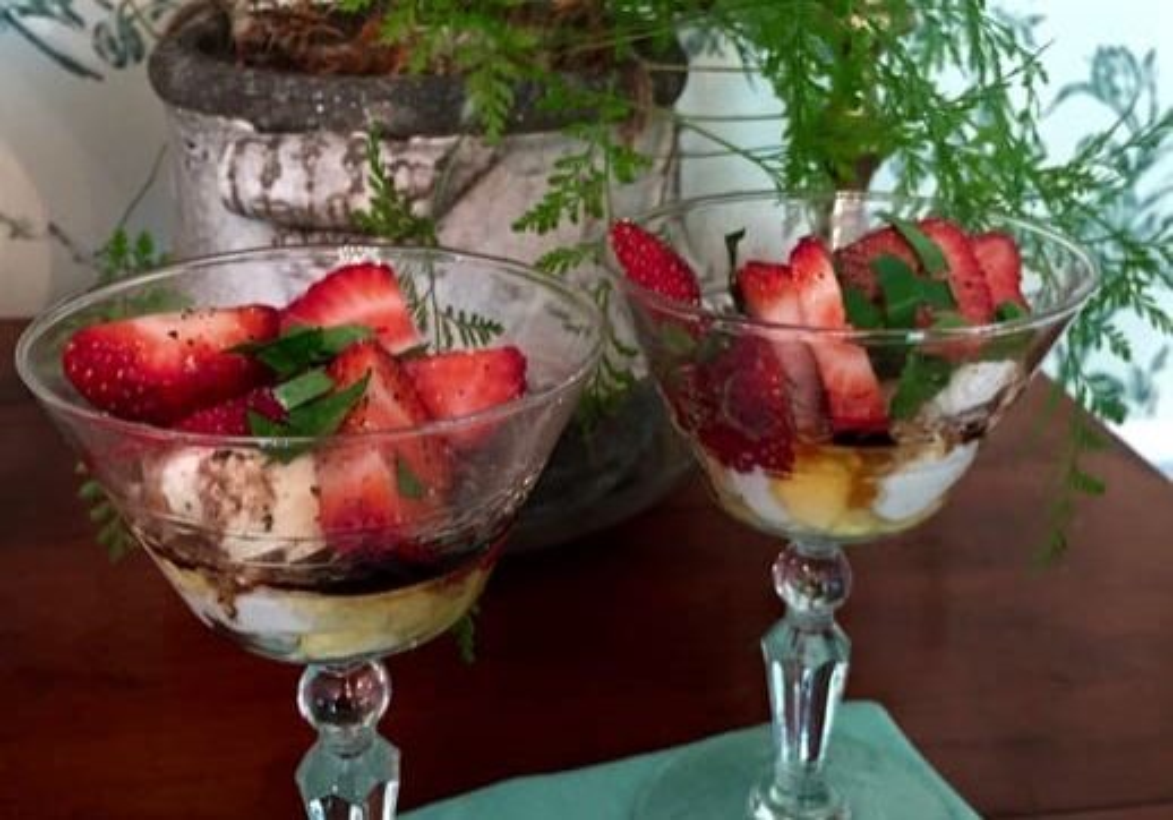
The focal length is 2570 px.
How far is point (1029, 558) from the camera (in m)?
0.607
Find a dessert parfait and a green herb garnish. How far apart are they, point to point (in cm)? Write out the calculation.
Dessert parfait: pixel (311, 460), depth: about 43.1 cm
Green herb garnish: pixel (304, 347), depth: about 45.9 cm
Gap across the image: about 2.0 cm
Depth gap = 45.9 - 43.1 = 2.8 cm
Total distance = sqrt(gap across the image^2 + depth gap^2) = sqrt(2.0^2 + 2.8^2) = 3.4 cm
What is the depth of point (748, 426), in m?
0.496
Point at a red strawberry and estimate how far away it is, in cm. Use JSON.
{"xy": [168, 361], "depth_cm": 46.4}
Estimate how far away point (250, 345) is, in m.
0.462
